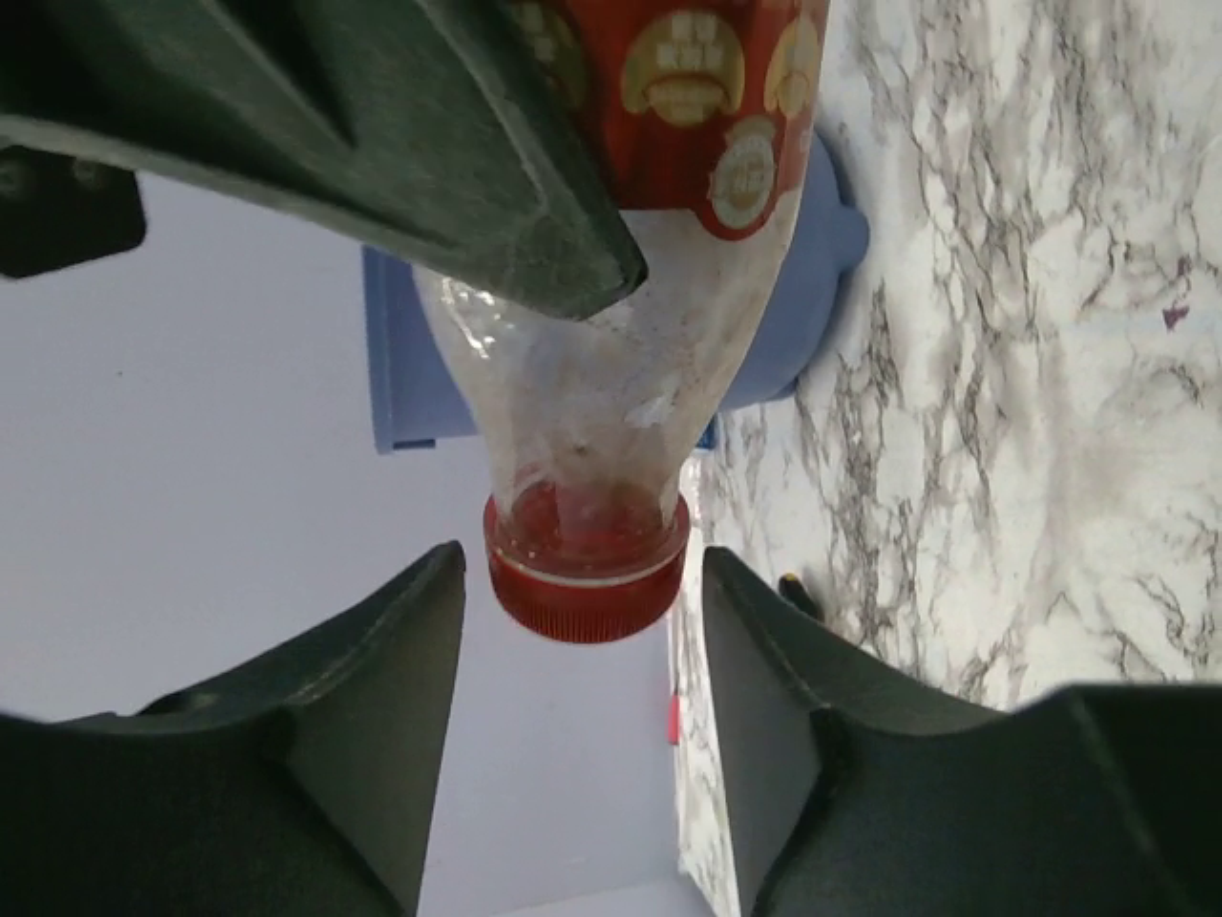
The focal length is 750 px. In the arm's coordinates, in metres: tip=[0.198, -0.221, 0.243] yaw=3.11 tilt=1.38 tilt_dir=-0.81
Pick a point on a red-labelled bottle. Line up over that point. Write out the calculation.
Red-labelled bottle: pixel (690, 96)
Where the gripper would land: (583, 562)
Error right in the picture ≈ 0.060 m
Error up in the picture ≈ 0.068 m
Picture right, in the arm's axes = (cos(yaw), sin(yaw)) = (cos(3.11), sin(3.11)) = (-1.000, 0.032)
Picture up, in the arm's axes = (-sin(yaw), cos(yaw)) = (-0.032, -1.000)
Move = error right × picture right + error up × picture up = 0.060 × (-1.000, 0.032) + 0.068 × (-0.032, -1.000) = (-0.062, -0.066) m
Target = tip + move = (0.198, -0.221) + (-0.062, -0.066) = (0.136, -0.287) m
Distance to move = √((-0.062)² + (-0.066)²) = 0.091 m
Lined up before the move (within 0.02 m)? 0.091 ≥ 0.02, so no
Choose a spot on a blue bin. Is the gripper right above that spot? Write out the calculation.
Blue bin: pixel (417, 402)
Where the gripper would land: (583, 562)
Error right in the picture ≈ -0.254 m
Error up in the picture ≈ 0.027 m
Picture right, in the arm's axes = (cos(yaw), sin(yaw)) = (cos(3.11), sin(3.11)) = (-1.000, 0.032)
Picture up, in the arm's axes = (-sin(yaw), cos(yaw)) = (-0.032, -1.000)
Move = error right × picture right + error up × picture up = -0.254 × (-1.000, 0.032) + 0.027 × (-0.032, -1.000) = (0.253, -0.035) m
Target = tip + move = (0.198, -0.221) + (0.253, -0.035) = (0.451, -0.256) m
Distance to move = √(0.253² + (-0.035)²) = 0.255 m
Lined up (within 0.02 m)? 0.255 ≥ 0.02, so no
